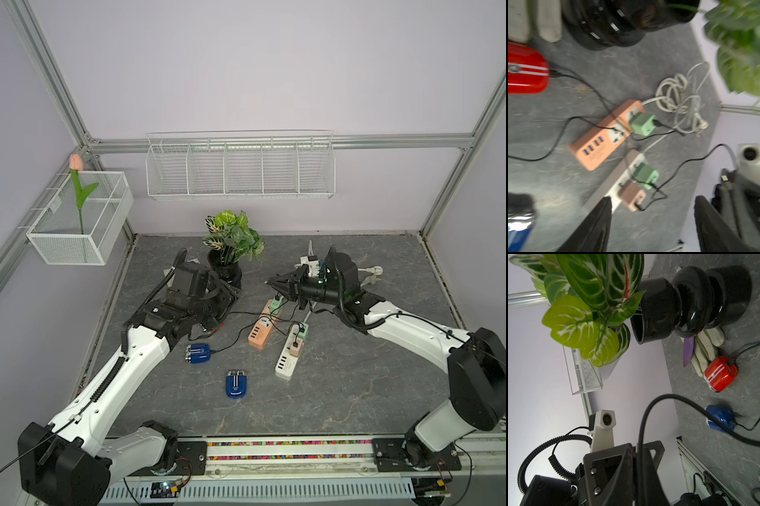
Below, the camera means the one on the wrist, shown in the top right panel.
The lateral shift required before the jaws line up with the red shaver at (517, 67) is 15.4 centimeters left.
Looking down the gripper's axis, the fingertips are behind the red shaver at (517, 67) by 11.1 centimeters.
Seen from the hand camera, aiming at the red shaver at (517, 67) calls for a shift up.
